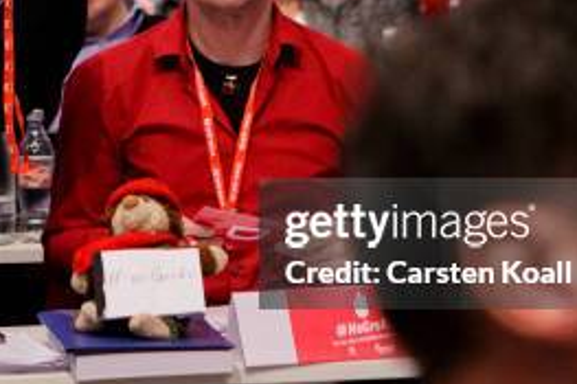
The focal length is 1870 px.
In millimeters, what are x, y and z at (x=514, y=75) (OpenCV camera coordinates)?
(142, -74, 1191)

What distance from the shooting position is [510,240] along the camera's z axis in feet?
4.10

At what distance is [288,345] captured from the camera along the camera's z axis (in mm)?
2934

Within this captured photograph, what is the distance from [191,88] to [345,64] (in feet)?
1.01

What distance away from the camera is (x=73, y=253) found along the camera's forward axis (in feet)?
10.9

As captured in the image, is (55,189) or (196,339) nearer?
(196,339)

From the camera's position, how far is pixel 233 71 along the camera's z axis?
3533 mm

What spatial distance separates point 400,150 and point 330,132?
2305 mm

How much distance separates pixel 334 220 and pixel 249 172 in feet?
2.63

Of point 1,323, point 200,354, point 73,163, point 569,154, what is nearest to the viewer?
point 569,154

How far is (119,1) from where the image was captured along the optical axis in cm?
513

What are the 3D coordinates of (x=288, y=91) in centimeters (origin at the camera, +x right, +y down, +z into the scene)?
(0, -19, 352)

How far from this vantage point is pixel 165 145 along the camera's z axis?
3462mm

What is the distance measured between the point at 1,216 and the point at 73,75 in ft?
3.51

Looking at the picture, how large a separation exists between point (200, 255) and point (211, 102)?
0.53 m

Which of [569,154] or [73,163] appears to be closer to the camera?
[569,154]

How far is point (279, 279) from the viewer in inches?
121

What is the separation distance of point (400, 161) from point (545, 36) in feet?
0.40

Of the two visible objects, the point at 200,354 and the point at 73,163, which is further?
the point at 73,163

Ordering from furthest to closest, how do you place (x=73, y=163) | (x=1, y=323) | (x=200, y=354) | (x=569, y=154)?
(x=1, y=323) → (x=73, y=163) → (x=200, y=354) → (x=569, y=154)

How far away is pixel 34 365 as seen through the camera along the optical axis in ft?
9.32

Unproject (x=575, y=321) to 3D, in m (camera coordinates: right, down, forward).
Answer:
(0.19, 0.08, 1.24)

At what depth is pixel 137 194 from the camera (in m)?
3.03
